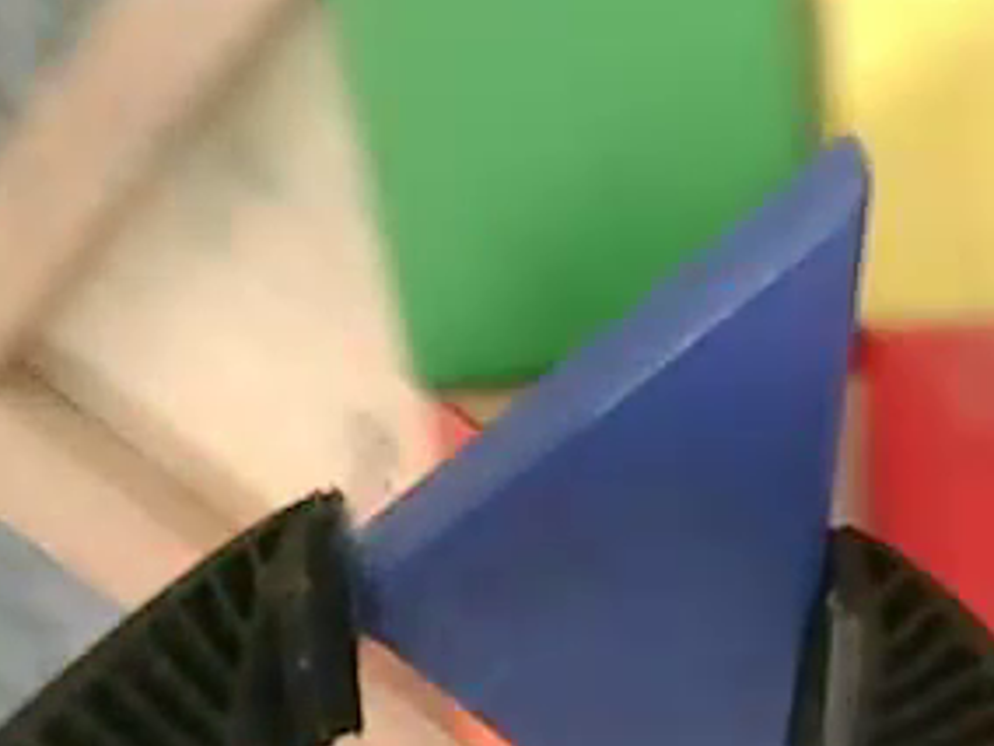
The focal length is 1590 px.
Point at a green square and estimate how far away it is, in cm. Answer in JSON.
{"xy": [565, 127], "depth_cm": 12.9}
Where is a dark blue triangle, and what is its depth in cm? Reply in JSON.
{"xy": [652, 530], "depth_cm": 11.2}
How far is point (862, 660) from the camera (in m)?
0.108
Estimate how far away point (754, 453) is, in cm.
10.8
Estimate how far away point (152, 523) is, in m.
0.150
